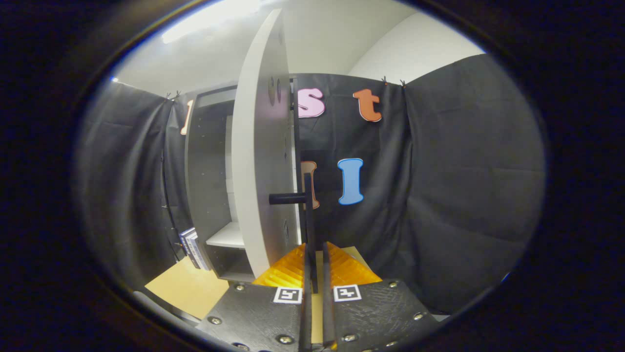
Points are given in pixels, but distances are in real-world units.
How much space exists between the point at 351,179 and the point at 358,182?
48mm

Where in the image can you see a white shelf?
[227,237]

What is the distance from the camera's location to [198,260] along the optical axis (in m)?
0.60

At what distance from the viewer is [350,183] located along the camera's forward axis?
3.217 ft

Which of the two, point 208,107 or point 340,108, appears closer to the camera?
point 208,107

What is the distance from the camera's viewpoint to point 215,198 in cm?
58.3

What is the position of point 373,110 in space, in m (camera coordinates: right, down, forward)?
(0.377, -0.544, 0.918)

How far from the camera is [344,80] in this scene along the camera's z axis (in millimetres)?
881

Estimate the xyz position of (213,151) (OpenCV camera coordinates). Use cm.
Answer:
(-44.7, -15.2, 58.3)

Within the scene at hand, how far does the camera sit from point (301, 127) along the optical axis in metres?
0.90

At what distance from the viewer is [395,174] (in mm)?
987

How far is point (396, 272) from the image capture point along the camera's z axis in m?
1.05

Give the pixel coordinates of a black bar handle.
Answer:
(308,205)

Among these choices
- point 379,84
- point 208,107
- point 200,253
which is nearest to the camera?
point 208,107

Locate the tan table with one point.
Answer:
(183, 288)

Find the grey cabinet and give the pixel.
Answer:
[210,176]

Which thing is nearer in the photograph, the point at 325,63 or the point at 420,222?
the point at 420,222

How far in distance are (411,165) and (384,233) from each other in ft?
1.97

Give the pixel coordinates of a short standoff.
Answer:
(287, 198)

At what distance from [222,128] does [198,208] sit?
1.507 feet

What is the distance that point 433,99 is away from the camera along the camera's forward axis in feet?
2.21

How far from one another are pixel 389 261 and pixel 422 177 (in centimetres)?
84.3
